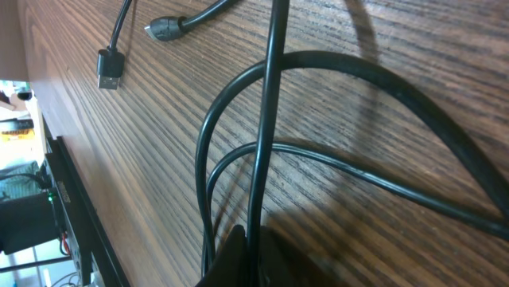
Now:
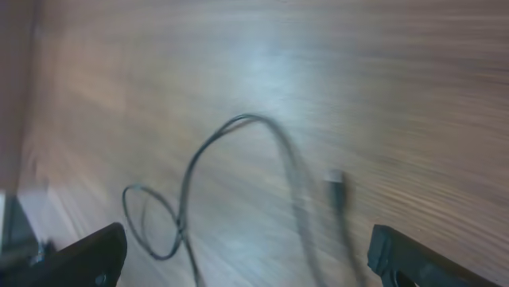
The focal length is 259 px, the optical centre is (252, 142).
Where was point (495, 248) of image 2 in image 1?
out of view
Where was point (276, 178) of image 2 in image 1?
out of view
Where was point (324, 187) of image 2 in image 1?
out of view
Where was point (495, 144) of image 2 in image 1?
out of view
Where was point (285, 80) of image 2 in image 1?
out of view
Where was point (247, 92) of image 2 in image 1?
out of view
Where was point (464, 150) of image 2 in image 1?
out of view
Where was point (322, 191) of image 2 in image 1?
out of view
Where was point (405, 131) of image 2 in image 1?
out of view
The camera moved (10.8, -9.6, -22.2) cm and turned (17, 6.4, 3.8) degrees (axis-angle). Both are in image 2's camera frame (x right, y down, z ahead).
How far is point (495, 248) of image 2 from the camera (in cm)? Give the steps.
Match in image 1: out of view, so can't triangulate
Estimated depth ≈ 12.6 cm
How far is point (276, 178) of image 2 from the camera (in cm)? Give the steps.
Match in image 1: out of view, so can't triangulate
Estimated depth ≈ 20.7 cm
